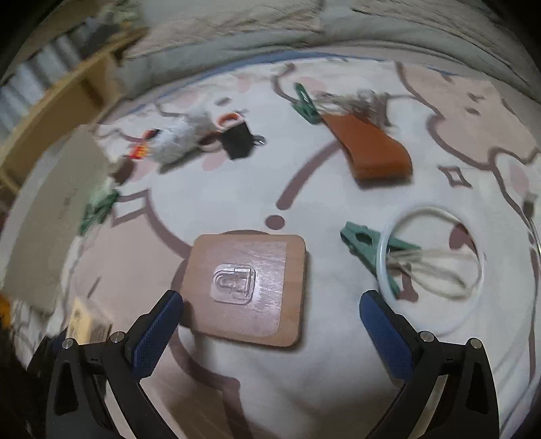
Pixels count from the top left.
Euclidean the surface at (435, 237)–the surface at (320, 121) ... 15cm
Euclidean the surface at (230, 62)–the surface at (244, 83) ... 35cm
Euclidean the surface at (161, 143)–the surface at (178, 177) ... 4cm
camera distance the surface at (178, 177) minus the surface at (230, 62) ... -25cm
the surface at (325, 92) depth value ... 21cm
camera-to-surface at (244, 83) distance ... 25cm
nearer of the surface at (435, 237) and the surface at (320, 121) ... the surface at (435, 237)
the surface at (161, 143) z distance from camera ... 18cm
